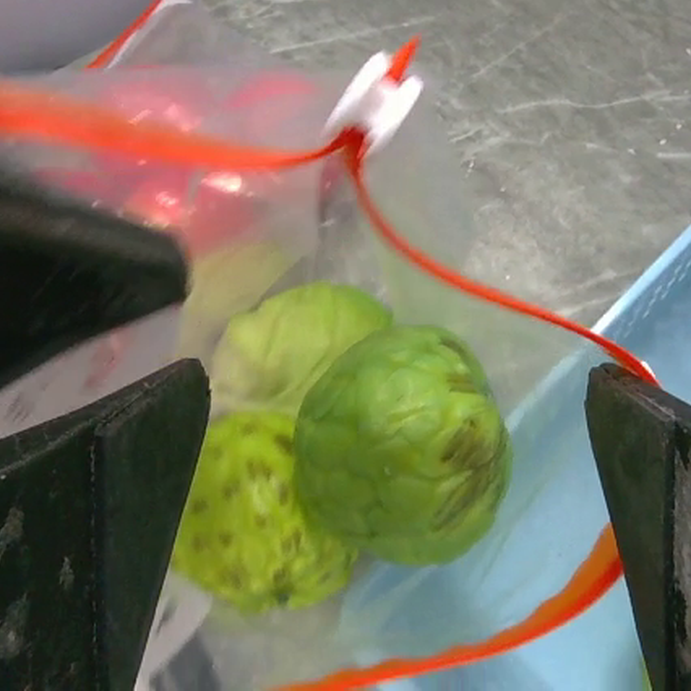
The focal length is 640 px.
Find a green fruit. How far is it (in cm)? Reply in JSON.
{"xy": [403, 456], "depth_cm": 17.1}
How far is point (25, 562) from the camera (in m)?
0.080
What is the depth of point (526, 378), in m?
0.351
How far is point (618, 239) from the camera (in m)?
0.376
